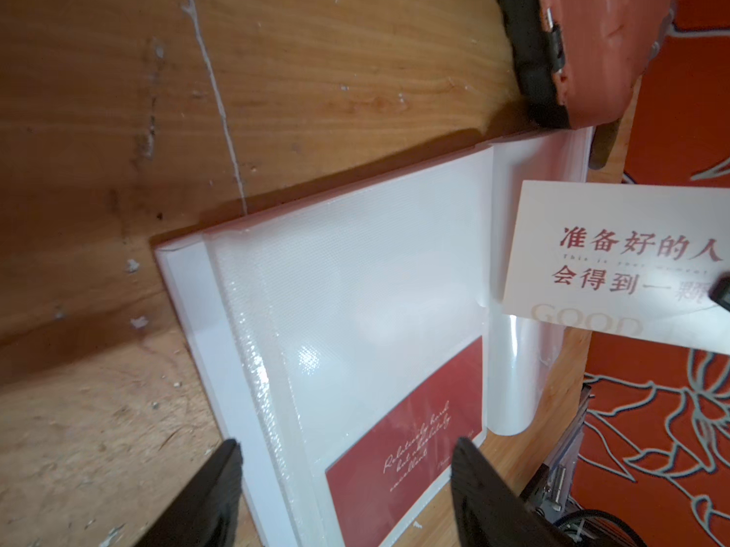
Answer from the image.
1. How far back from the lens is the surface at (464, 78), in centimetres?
19.4 cm
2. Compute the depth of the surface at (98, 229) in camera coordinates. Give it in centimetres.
9.1 cm
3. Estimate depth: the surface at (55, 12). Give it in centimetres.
7.7 cm
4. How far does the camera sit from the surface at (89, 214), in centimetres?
8.9 cm
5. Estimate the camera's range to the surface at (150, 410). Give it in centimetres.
11.2 cm
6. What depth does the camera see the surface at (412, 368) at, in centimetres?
20.2 cm
